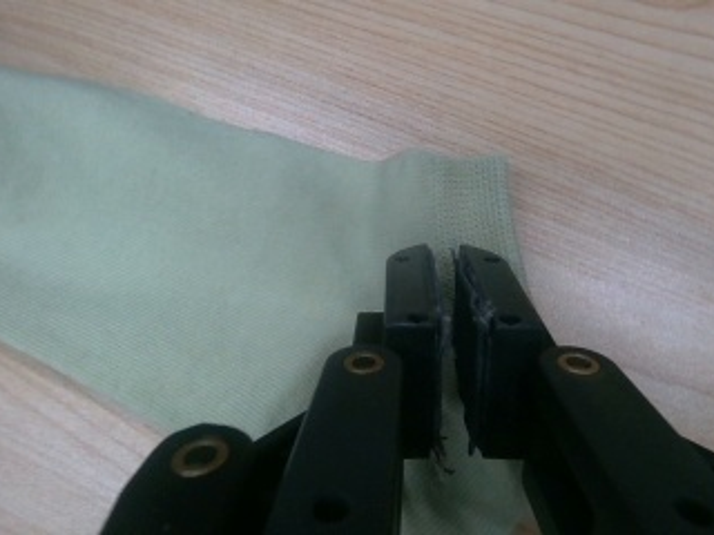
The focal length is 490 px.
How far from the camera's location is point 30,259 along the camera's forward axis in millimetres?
104

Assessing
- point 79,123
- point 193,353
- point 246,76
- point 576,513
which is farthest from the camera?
point 246,76

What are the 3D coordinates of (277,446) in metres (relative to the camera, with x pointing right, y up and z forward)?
(-0.011, -0.025, 0.067)

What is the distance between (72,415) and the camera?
115 millimetres

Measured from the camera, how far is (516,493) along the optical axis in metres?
0.080

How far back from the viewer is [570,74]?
0.428 ft

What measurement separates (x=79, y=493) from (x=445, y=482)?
3.18 inches

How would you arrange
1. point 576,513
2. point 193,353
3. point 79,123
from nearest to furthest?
point 576,513, point 193,353, point 79,123

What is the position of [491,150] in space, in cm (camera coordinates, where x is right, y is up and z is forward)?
(3.6, 3.1, 12.5)

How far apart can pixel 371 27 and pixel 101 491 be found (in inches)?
5.40

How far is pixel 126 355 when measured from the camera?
0.096m

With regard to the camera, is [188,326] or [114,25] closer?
[188,326]

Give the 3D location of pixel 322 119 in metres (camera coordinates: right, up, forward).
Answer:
(-0.009, 0.041, 0.134)

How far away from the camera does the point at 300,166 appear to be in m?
0.108

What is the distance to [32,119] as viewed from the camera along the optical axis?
4.71 inches

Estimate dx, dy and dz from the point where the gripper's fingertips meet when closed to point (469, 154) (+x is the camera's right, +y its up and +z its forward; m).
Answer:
(0.012, 0.036, 0.014)

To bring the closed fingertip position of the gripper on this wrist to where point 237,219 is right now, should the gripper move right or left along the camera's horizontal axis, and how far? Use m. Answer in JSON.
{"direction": "left", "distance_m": 0.042}

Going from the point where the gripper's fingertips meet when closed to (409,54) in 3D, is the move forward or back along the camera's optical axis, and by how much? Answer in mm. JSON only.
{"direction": "forward", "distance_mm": 26}

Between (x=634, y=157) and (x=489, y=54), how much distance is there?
1.93 inches

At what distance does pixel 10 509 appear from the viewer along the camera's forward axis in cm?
11.0

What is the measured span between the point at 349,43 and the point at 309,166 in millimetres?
54

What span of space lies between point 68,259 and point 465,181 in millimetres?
83

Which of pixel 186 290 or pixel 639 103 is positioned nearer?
pixel 186 290

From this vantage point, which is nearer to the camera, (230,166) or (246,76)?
(230,166)

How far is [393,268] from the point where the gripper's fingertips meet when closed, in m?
0.024

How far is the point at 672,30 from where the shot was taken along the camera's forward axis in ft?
0.433

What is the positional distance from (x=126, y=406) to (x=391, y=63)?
109mm
